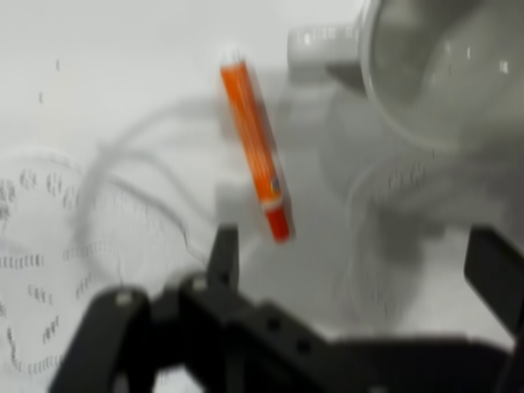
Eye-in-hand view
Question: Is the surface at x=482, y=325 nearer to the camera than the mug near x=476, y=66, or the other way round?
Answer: That's the mug near x=476, y=66.

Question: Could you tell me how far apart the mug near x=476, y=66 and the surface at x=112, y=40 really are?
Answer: Around 8.7 inches.

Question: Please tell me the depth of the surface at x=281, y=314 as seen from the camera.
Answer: About 3.7 inches.

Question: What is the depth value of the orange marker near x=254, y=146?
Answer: Maybe 11.0 inches.

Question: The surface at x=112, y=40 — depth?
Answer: 10.4 inches, roughly.

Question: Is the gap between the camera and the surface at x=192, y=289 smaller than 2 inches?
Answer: nope

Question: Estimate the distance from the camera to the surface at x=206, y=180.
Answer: It's roughly 11.9 inches from the lens.

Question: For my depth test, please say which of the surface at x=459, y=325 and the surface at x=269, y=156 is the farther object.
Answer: The surface at x=459, y=325 is farther.

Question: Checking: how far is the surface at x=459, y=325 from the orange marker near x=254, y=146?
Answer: Approximately 9.0 inches.

